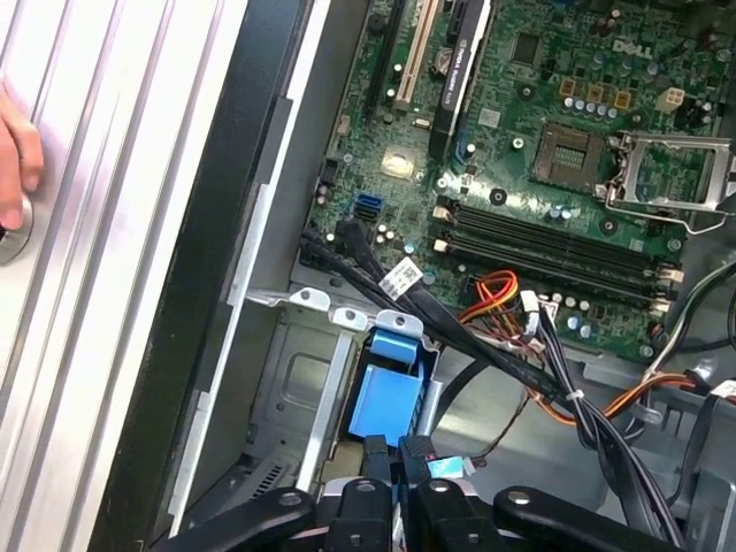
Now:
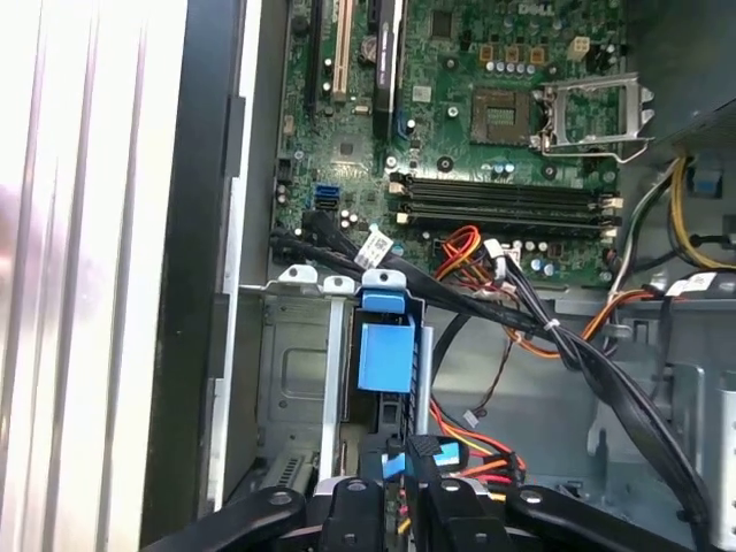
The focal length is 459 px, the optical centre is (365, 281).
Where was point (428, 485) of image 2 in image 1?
on the gripper
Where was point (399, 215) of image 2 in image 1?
[438, 242]
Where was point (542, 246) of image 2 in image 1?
[583, 305]
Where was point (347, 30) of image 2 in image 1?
[425, 37]
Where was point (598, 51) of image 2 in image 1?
[692, 106]
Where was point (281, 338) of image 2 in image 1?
[291, 340]
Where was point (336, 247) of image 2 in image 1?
[363, 265]
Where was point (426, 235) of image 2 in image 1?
[461, 267]
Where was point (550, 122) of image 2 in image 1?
[621, 174]
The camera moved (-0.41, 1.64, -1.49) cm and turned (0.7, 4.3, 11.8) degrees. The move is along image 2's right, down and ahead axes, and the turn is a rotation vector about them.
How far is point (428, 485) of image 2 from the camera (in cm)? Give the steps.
In image 1: it moves with the camera, so can't triangulate
Estimated depth ≈ 11.6 cm
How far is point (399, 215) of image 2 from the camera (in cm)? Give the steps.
In image 1: (438, 242)
Lens distortion: small
Corrected for the turn = (438, 242) rotated by (-0.7, -4.3, -11.8) degrees = (394, 237)
Disparity in y = 237 − 215 = 22 px
Pixels from centre = 237 − 281 = -44 px
Depth = (focal length × move down − pixels from centre × move ahead) / disparity = (459 × 1.64 − (-44) × (-1.49)) / 22 = (752.76 − 65.56) / 22 = 687.2 / 22 = 31.2 cm
